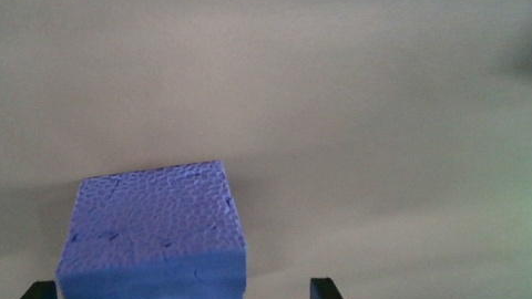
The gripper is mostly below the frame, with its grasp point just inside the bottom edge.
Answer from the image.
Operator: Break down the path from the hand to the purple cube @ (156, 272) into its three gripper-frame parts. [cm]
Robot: Roughly 0.8 cm left, 1.6 cm up and 2.3 cm back.
